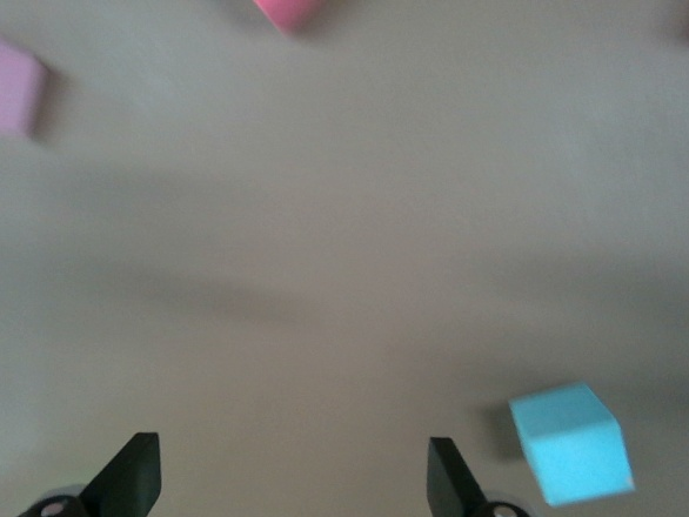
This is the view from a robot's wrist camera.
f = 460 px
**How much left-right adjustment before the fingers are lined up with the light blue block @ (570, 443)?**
Right: 19.1 cm

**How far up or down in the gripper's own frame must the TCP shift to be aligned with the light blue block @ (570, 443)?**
Down: 6.7 cm

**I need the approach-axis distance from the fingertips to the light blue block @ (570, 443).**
16.2 cm

